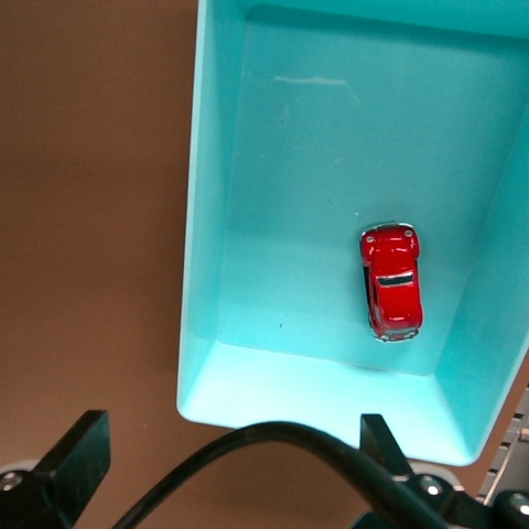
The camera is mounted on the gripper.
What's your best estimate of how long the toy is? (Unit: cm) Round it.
11 centimeters.
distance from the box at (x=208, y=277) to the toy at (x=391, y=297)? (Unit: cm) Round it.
15 centimeters.
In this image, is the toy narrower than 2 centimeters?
No.
